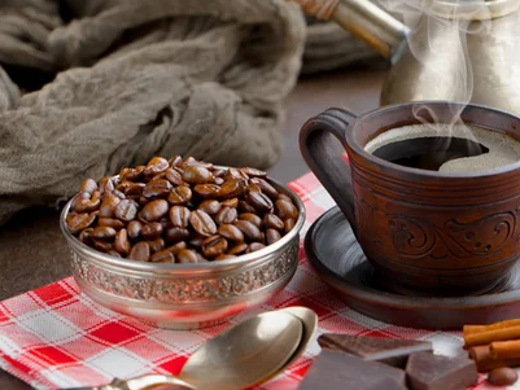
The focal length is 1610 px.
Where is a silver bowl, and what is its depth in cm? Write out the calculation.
Location: (187, 281)
Endpoints: (81, 286), (296, 268)
Size in pixels = sqrt((296 - 81)^2 + (286 - 268)^2) = 216 px
Actual size ≈ 9.3 cm
Distance = focal length * actual size / size in pixels = 1610 * 9.3 / 216 = 69.3 cm
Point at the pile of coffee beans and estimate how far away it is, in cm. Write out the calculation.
Location: (180, 213)
Endpoints: (69, 213), (297, 210)
Size in pixels = sqrt((297 - 69)^2 + (213 - 210)^2) = 228 px
Actual size ≈ 10.2 cm
Distance = focal length * actual size / size in pixels = 1610 * 10.2 / 228 = 72.0 cm
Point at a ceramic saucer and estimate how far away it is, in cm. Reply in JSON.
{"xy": [499, 303], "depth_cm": 70.0}
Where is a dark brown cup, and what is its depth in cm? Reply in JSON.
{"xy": [427, 202], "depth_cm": 69.2}
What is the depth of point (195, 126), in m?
0.893
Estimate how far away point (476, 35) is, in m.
0.848
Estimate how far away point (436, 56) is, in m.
0.850
